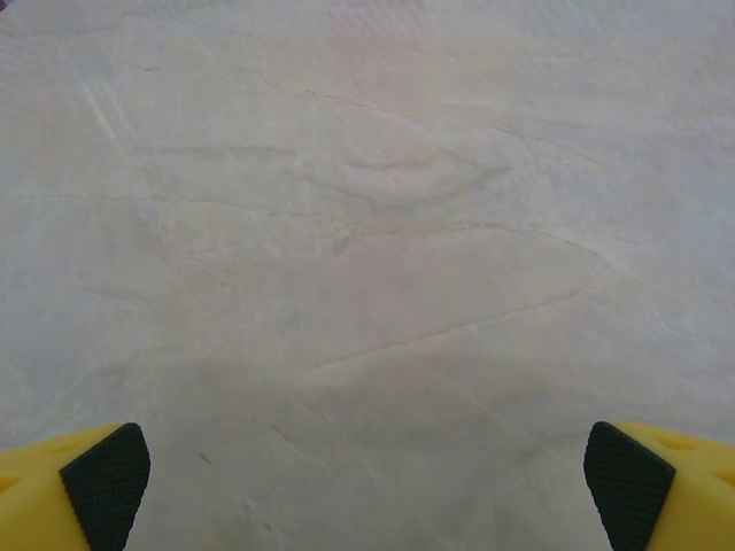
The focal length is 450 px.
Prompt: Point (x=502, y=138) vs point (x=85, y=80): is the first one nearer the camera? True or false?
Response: True

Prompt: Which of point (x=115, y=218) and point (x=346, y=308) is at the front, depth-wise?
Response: The nearer to the camera, of point (x=115, y=218) and point (x=346, y=308), is point (x=346, y=308).

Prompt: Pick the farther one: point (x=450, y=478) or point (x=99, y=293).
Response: Of point (x=450, y=478) and point (x=99, y=293), the camera is farther from point (x=99, y=293).

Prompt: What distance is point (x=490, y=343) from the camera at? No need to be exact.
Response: From where the picture was taken, point (x=490, y=343) is about 151 mm away.

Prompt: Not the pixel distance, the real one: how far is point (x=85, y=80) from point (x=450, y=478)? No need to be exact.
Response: A string stretched from point (x=85, y=80) to point (x=450, y=478) would measure 281 mm.

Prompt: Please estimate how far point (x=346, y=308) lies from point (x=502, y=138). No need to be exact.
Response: A string stretched from point (x=346, y=308) to point (x=502, y=138) would measure 117 mm.

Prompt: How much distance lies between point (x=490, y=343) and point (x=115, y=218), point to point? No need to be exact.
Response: The distance separating point (x=490, y=343) and point (x=115, y=218) is roughly 161 mm.

